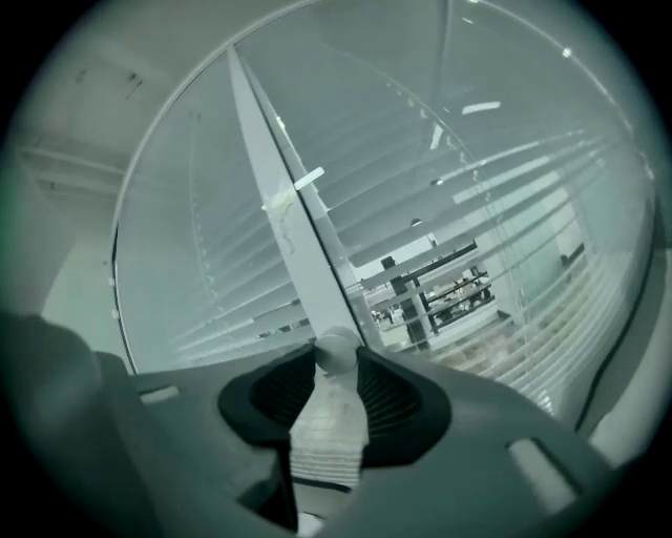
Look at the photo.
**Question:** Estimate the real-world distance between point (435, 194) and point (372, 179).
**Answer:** around 5.6 centimetres

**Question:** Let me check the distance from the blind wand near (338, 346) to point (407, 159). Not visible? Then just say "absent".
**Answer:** around 16.4 centimetres

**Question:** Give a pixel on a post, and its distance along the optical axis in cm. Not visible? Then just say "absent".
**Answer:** (285, 211), 12.3 centimetres

